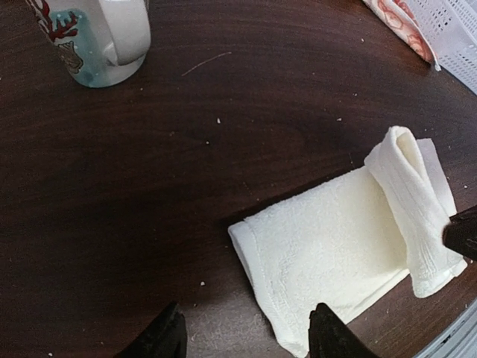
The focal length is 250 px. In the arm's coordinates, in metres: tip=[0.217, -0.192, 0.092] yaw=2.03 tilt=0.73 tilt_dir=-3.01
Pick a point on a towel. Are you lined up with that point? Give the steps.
Towel: at (335, 239)
Going straight down, the gripper lands at: (215, 287)
Error right in the picture ~ 0.101 m
Error up in the picture ~ 0.035 m
Picture right, in the arm's axes = (cos(yaw), sin(yaw)) = (cos(2.03), sin(2.03)) = (-0.443, 0.896)
Picture up, in the arm's axes = (-sin(yaw), cos(yaw)) = (-0.896, -0.443)
Move = error right * picture right + error up * picture up = 0.101 * (-0.443, 0.896) + 0.035 * (-0.896, -0.443) = (-0.076, 0.075) m
New position = tip + move = (0.217, -0.192) + (-0.076, 0.075) = (0.141, -0.117) m
Distance to move = sqrt((-0.076)**2 + 0.075**2) = 0.107 m
Lined up (within 0.02 m)? 0.107 >= 0.02, so no
